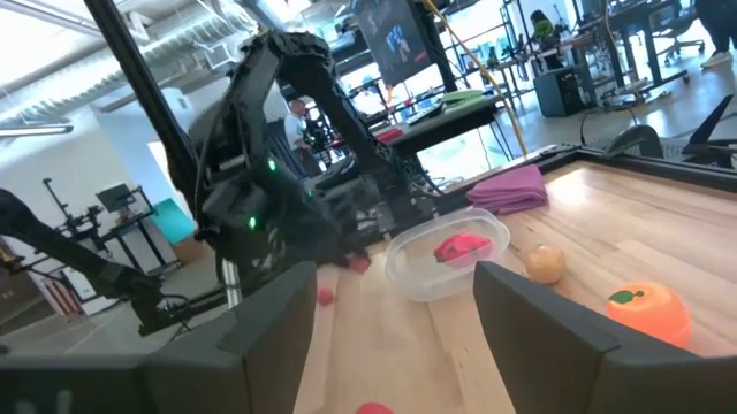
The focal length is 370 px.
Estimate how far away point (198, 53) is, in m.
4.503
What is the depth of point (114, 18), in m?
0.684
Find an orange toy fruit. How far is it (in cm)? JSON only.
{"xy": [646, 306], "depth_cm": 28.0}
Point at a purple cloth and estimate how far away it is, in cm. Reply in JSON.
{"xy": [510, 193], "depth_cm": 65.0}
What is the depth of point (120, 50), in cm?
69.0
